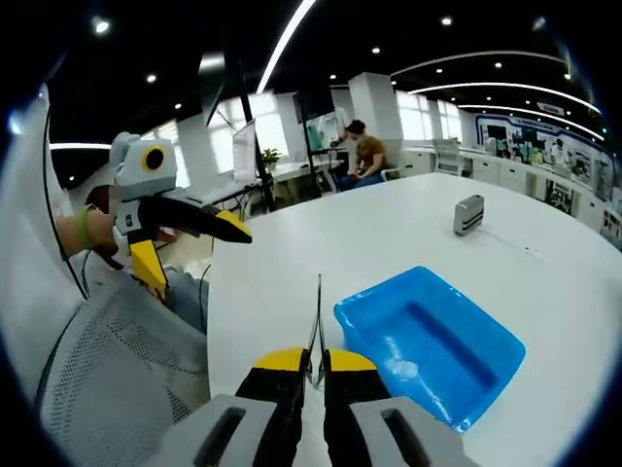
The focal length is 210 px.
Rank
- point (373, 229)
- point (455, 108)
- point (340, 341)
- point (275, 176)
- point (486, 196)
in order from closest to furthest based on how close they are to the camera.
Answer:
point (340, 341)
point (373, 229)
point (486, 196)
point (275, 176)
point (455, 108)

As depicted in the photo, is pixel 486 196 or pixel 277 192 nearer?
pixel 486 196

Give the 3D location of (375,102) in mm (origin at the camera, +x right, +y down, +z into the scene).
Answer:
(1105, -2601, 2854)

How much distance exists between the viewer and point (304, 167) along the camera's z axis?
6.461 ft

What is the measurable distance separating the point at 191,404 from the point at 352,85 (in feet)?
14.723

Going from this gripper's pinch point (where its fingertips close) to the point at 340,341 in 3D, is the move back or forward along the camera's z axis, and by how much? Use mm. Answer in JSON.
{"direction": "forward", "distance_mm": 90}

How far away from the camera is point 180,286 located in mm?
660

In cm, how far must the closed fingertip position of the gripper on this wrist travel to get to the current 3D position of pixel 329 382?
5.7

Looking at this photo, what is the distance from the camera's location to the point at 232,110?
2.932 meters

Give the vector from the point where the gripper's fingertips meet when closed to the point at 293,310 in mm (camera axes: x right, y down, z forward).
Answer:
(-32, 24, 148)

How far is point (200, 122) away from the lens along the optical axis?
2.858m

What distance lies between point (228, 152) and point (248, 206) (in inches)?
79.63

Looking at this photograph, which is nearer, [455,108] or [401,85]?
[401,85]

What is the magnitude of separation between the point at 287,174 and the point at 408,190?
4.953 feet

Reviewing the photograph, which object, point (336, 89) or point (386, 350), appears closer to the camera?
point (386, 350)

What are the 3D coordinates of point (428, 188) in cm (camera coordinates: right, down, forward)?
(44.2, -23.3, 67.9)

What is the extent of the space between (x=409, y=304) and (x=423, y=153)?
3.023 metres

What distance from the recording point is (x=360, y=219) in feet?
1.681

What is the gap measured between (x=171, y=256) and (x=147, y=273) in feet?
10.132

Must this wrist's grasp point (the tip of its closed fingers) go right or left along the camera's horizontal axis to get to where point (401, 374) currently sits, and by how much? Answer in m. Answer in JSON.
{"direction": "right", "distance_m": 0.082}

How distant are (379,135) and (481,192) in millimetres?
3198

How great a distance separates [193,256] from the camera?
2.327 metres

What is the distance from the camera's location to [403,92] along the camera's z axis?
3.526 m

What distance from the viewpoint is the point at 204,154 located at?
315.6 cm

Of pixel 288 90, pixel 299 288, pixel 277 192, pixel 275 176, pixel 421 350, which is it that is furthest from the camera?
pixel 288 90

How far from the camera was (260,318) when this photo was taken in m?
0.268

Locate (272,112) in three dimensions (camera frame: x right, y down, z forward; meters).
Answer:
(-0.800, -2.670, 3.321)
